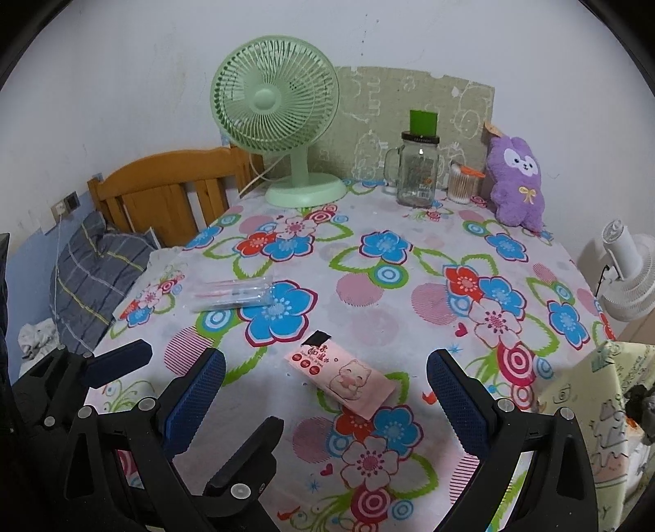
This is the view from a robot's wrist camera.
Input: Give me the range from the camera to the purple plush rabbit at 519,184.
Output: 361 millimeters
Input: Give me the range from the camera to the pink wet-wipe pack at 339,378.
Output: 191 millimeters
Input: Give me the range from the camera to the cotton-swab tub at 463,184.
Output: 444 millimeters
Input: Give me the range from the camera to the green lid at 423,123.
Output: 354 millimeters
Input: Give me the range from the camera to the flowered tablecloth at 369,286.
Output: 285 millimeters
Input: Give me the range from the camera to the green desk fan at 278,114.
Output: 317 millimeters
